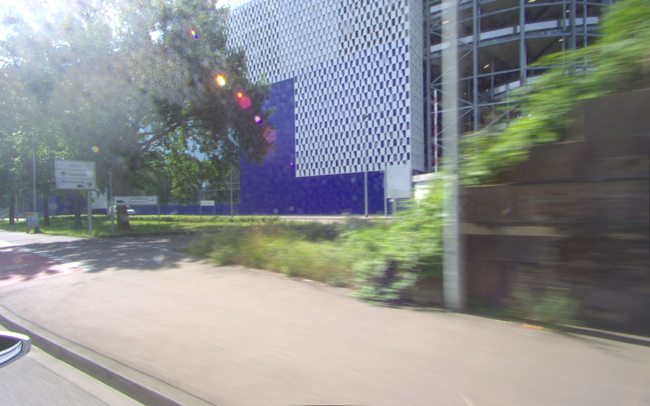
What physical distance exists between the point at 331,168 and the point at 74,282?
33.7 metres

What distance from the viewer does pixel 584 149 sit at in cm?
362

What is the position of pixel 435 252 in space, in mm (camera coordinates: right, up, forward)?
(1475, -560, 4438)

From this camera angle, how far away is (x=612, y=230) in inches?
137

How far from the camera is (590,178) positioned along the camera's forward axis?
11.8ft

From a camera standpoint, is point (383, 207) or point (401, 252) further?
point (383, 207)

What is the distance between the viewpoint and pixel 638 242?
332 cm

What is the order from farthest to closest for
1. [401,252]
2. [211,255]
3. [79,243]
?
[79,243] > [211,255] > [401,252]

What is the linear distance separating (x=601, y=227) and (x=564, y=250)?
16.0 inches

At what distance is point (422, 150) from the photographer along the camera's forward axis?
37424 mm

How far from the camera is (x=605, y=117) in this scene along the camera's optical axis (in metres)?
3.51

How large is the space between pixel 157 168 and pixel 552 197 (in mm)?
24305

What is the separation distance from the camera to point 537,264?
3.78 m

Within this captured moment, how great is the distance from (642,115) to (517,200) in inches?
53.5

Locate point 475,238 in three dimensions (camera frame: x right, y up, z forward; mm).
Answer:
(1865, -350, 4120)

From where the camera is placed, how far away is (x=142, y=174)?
2544 centimetres

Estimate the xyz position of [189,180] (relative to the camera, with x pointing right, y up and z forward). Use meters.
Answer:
(-9.99, 2.04, 24.43)

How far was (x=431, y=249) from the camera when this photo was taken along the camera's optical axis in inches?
174

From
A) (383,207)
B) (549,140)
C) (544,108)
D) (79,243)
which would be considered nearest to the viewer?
(549,140)

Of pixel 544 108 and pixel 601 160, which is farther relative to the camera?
pixel 544 108

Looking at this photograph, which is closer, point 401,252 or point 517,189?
point 517,189

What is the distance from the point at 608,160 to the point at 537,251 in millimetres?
1151

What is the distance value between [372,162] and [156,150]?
73.0 feet
